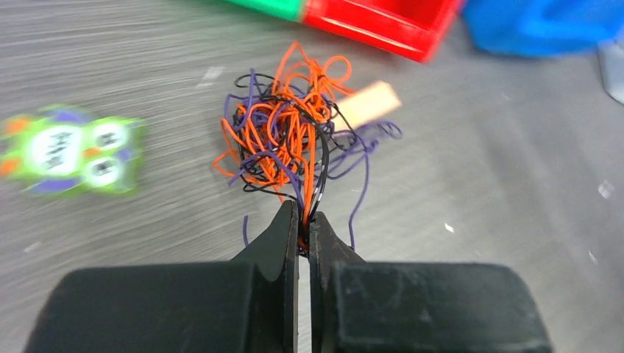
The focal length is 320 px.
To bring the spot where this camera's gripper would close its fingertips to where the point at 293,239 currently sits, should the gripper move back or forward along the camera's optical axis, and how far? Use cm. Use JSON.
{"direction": "back", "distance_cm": 4.3}

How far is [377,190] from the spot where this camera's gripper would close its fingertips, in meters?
0.134

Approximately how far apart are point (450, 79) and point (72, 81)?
327 millimetres

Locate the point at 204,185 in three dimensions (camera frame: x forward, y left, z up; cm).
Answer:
(22.6, 7.7, -0.6)

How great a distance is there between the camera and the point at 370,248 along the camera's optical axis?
0.256 metres

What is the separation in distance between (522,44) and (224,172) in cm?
31.3

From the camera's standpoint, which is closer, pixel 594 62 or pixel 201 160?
pixel 201 160

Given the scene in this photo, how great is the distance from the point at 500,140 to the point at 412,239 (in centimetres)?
15.5

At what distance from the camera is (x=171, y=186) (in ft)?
0.718

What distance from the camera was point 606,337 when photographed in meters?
0.314

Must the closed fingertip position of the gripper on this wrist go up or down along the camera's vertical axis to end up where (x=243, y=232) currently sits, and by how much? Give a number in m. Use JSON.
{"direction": "down", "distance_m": 0.021}

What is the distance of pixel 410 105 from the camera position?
0.301 metres

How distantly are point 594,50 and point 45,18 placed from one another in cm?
60.0

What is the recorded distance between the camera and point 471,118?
1.059ft

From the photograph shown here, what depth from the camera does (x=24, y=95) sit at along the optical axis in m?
0.202

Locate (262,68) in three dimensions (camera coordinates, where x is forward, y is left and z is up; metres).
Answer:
(0.260, 0.041, 0.090)

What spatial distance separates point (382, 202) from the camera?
0.268m

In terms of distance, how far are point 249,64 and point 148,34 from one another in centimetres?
7.6

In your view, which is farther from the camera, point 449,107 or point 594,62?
point 594,62

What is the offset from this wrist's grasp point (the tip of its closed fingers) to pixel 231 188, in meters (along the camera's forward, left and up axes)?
(0.082, 0.055, 0.010)

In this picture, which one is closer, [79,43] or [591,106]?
[79,43]

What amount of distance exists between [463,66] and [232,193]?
0.907ft

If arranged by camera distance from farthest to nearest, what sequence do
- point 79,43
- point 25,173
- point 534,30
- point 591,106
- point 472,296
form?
point 591,106, point 534,30, point 79,43, point 25,173, point 472,296

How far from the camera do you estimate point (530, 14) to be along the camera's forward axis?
0.281 metres

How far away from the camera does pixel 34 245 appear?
18.7 cm

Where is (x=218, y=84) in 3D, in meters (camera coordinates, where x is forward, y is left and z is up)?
(0.246, 0.073, 0.072)

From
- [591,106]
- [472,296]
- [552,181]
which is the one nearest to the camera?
[472,296]
